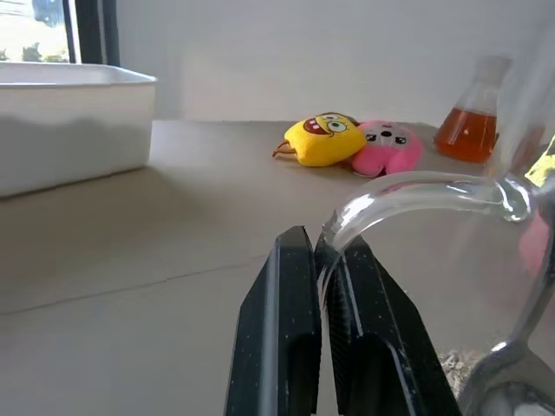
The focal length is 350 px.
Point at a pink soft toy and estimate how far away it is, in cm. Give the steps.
Location: (392, 151)
Edge pixels: (364, 146), (419, 156)
Size in pixels = √((419 - 364)² + (156 - 146)²) = 56 px
Physical size ≈ 7.0 cm
Depth = focal length · physical size / size in pixels = 350 · 7.0 / 56 = 43.8 cm
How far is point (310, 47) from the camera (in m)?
0.781
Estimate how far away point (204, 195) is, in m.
0.325
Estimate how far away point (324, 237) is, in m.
0.083
